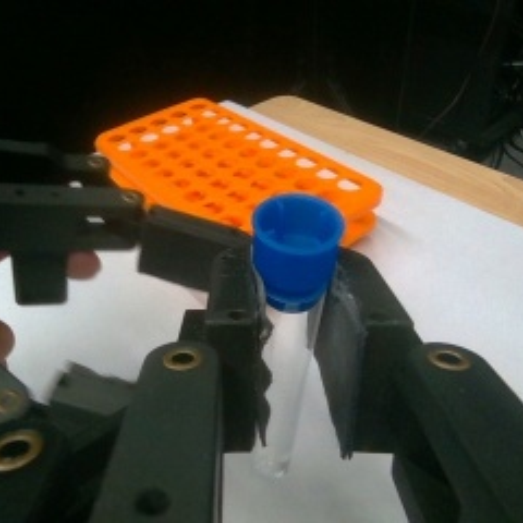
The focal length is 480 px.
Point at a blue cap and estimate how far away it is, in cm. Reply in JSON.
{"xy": [297, 223], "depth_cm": 8.6}
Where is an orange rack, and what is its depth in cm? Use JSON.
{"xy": [205, 160], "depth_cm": 38.2}
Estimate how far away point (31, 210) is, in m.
0.144
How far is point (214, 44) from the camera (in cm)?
129.1
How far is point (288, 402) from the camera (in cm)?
10.0
